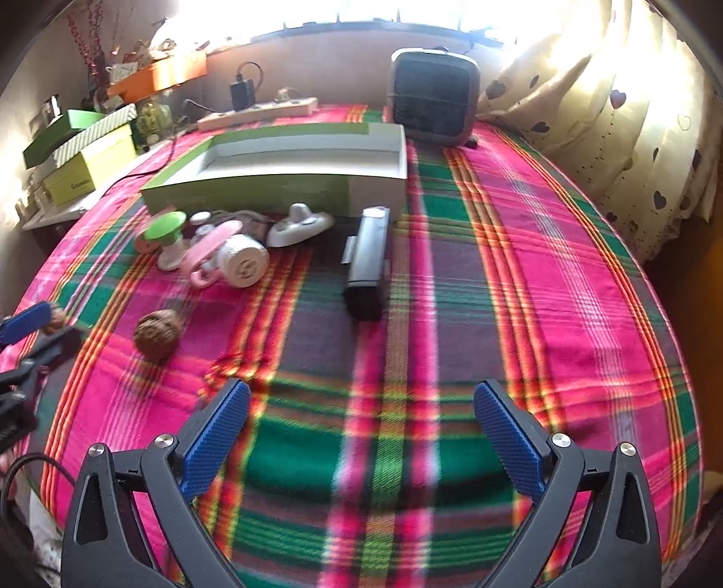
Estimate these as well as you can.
[request] 20 centimeters — is pixel (382, 355) closer than that to the camera?
[reply] Yes.
[request] Say whether pixel (307, 282) is located less than 7 centimeters from the camera that shot this.
[reply] No.
[request] Calculate the distance from pixel (532, 438) to pixel (382, 355). I need it in cm. No need to be exact.
[reply] 8 centimeters.
[request] Give me the range from the camera to pixel (366, 65). I need it in cm. No need to be exact.
[reply] 47 centimeters.
[request] Range to pixel (283, 292) in cm? No need to be exact.
[reply] 15 centimeters.
